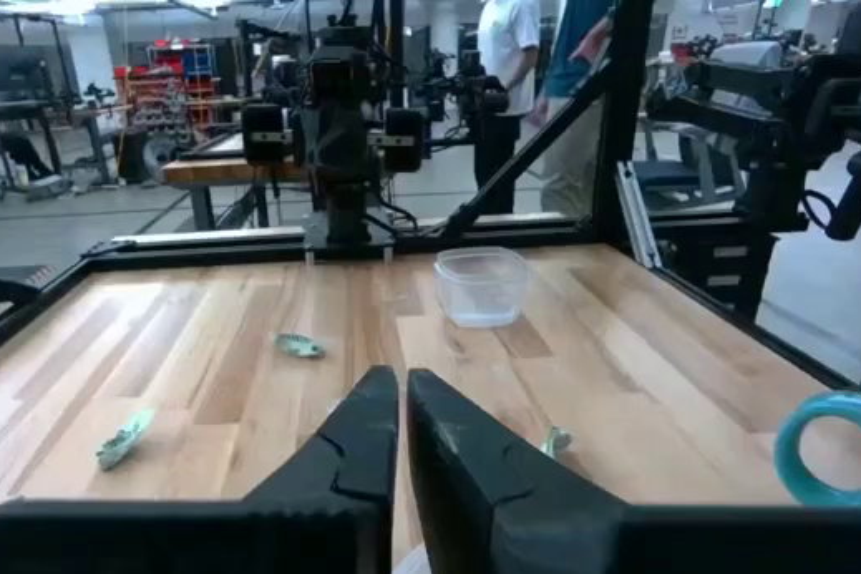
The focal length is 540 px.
how do i move the hand so it points straight at the teal mug at [856, 407], left/right and up/down
22.2 cm to the right, 7.4 cm down
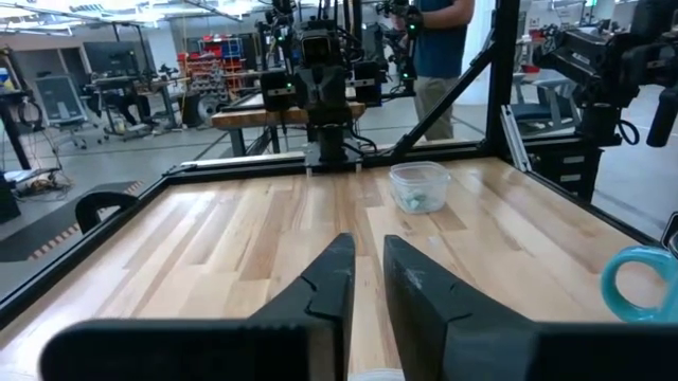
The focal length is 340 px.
how do i move the hand so it points straight at the teal mug at [655, 257], left/right and up/down
22.5 cm to the right, 7.7 cm down
